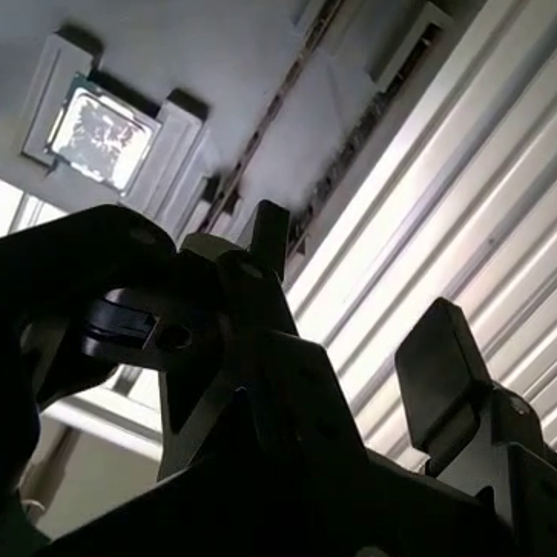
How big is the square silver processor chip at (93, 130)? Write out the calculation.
Actual size ≈ 3.7 cm
Endpoints: (59, 114), (145, 156)
Apparent size = √((145 − 59)² + (156 − 114)²) = 96 px
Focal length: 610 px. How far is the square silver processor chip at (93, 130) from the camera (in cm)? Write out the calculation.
Distance from the camera = focal length × actual size / apparent size = 610 × 3.7 / 96 = 23.5 cm
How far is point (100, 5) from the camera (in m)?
0.232
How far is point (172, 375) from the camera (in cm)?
10.9
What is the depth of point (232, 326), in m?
0.100
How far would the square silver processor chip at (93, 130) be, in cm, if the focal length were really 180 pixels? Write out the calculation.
Distance from the camera = focal length × actual size / apparent size = 180 × 3.7 / 96 = 6.9 cm
